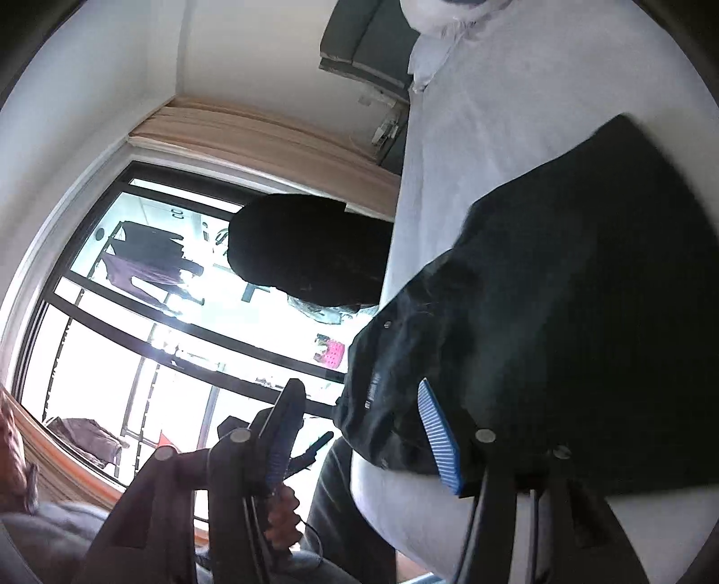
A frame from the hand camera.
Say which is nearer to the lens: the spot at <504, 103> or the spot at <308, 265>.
spot at <504, 103>
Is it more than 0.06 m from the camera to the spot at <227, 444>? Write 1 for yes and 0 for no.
1
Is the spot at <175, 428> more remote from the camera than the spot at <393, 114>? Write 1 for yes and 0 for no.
1
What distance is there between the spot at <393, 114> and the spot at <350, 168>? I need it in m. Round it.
0.5
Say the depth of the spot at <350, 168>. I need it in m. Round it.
1.8
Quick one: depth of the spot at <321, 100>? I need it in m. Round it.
1.7
